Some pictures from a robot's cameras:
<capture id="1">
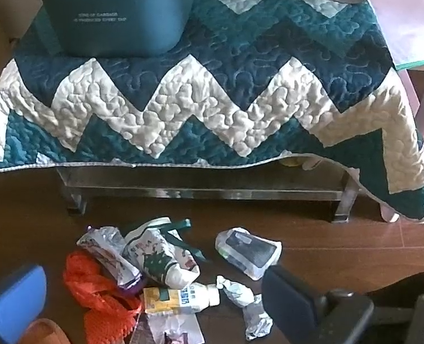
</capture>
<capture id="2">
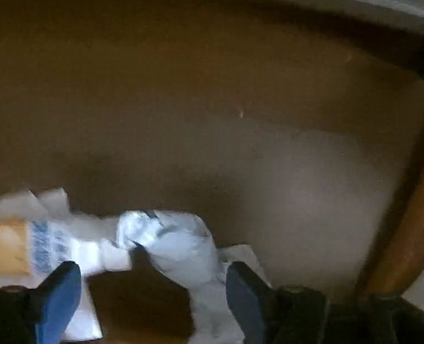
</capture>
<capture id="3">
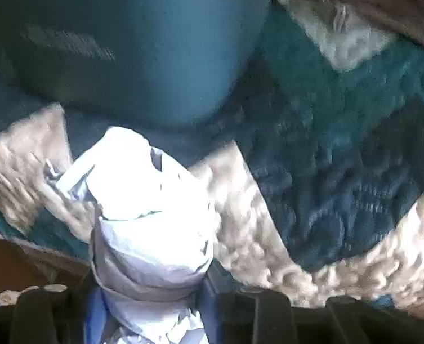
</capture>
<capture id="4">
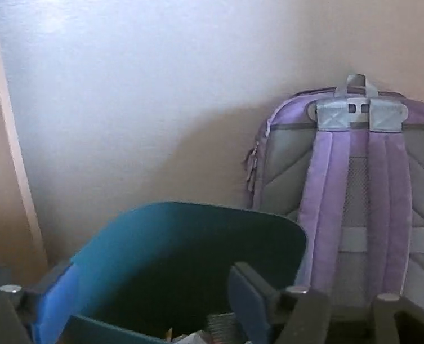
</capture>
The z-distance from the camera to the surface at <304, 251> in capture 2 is 33 cm.
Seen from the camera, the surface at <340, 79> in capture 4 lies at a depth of 63 cm.
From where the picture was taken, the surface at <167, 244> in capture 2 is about 27 cm away.
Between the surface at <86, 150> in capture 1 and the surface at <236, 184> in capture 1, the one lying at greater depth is the surface at <236, 184> in capture 1.
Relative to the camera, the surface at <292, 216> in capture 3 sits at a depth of 26 cm.
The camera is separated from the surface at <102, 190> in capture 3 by 11 cm.
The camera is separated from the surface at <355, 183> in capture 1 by 72 cm.
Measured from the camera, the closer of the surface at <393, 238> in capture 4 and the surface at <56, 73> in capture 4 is the surface at <393, 238> in capture 4.
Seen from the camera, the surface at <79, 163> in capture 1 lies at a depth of 68 cm.
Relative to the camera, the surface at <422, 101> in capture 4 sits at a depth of 61 cm.
